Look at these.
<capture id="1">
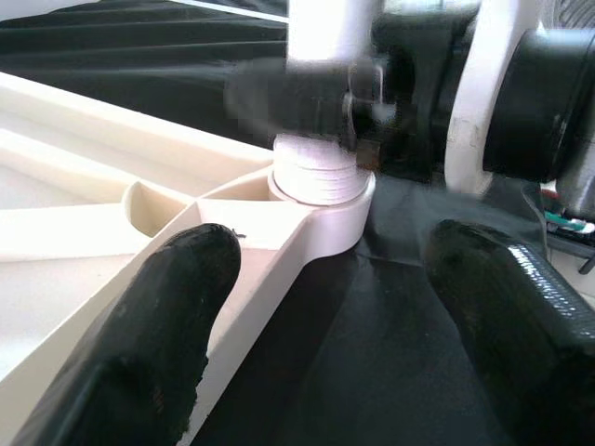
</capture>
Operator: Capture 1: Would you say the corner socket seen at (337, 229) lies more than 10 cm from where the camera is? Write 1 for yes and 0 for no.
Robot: 1
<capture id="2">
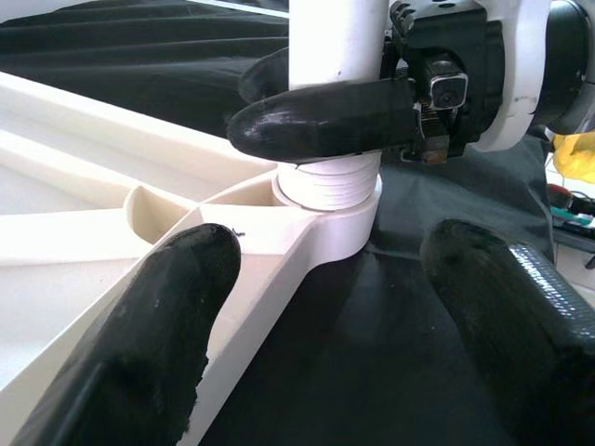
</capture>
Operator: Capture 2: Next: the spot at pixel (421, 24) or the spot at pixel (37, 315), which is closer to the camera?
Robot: spot at pixel (421, 24)
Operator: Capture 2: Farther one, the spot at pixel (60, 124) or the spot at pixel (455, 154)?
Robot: spot at pixel (60, 124)
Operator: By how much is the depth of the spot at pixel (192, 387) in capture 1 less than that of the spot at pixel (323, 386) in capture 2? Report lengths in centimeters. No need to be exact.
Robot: 9
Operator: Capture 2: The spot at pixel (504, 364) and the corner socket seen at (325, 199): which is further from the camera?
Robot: corner socket seen at (325, 199)
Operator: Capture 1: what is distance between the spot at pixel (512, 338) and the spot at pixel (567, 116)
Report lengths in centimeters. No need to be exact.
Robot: 6
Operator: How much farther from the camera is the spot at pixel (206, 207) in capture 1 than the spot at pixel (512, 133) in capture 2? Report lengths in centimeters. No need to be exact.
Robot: 4
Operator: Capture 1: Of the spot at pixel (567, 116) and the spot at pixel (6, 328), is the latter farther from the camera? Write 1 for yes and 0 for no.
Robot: 1
